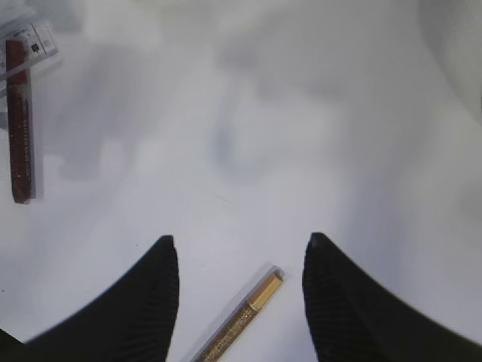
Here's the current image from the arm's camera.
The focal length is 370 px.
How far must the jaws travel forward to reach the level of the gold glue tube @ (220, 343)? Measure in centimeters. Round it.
About 12cm.
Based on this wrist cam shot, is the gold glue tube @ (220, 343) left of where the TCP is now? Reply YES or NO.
YES.
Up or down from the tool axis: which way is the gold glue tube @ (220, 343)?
Down.
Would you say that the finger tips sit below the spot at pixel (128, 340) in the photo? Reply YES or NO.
NO.
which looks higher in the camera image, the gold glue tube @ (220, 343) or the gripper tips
The gripper tips.
